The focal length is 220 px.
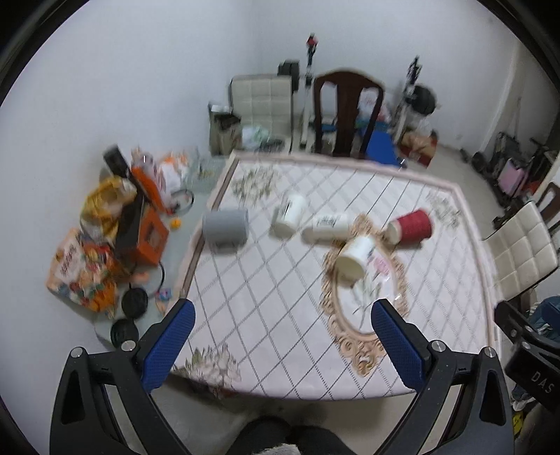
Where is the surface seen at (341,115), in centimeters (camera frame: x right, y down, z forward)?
(34.9, -71.0, 107.4)

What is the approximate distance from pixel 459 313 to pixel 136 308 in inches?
32.45

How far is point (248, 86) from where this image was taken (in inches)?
43.58

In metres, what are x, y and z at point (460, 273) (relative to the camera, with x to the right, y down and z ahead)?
(0.520, 0.103, 0.456)

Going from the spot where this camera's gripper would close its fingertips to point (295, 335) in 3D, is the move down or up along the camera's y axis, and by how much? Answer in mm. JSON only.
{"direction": "down", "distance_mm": 165}

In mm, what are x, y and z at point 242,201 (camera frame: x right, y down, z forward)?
(-112, -102, 602)

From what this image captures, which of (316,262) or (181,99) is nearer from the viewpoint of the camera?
(316,262)

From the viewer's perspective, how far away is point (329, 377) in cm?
35.5

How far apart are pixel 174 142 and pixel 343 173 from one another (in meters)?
0.676

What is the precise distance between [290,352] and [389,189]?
21.99 inches

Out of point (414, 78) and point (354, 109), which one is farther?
point (414, 78)

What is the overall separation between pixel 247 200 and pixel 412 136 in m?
2.004

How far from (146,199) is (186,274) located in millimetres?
262

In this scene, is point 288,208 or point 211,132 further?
point 211,132

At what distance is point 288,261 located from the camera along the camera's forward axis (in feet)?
1.637

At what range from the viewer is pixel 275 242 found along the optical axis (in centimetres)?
52.8

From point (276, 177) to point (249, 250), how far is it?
263mm

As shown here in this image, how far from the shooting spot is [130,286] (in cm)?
46.5

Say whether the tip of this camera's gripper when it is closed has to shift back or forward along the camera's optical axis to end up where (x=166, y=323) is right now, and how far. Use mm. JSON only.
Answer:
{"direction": "back", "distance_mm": 42}

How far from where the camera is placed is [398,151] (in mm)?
1924

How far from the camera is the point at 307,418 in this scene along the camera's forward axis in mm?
792

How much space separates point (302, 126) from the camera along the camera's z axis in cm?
207.2

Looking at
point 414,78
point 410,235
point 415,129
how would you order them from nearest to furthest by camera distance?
point 410,235
point 414,78
point 415,129

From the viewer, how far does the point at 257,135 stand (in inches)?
47.08

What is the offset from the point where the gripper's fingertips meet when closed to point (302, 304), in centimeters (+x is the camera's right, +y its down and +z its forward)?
(4.6, 10.8, 31.2)

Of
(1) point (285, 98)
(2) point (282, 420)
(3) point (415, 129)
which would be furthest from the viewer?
(3) point (415, 129)

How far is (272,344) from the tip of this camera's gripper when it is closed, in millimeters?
323
